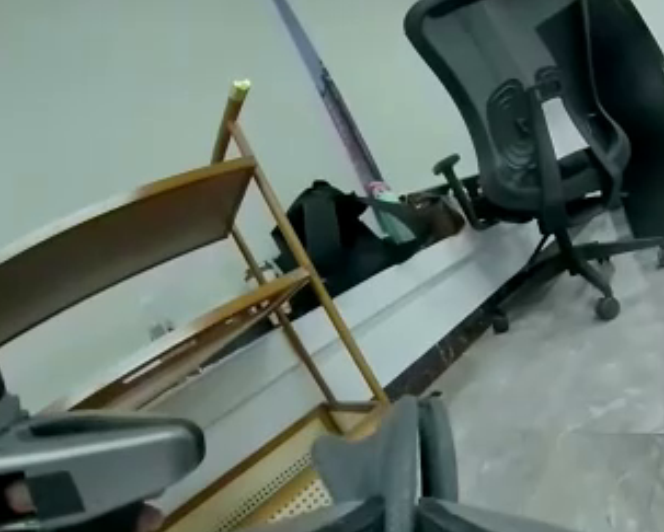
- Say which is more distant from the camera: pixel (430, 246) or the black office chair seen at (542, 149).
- pixel (430, 246)
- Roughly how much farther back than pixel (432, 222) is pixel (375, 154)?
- 0.214m
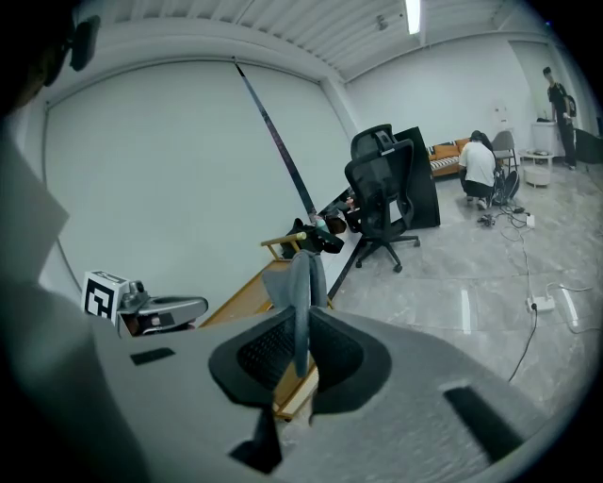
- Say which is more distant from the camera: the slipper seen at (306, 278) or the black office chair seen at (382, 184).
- the black office chair
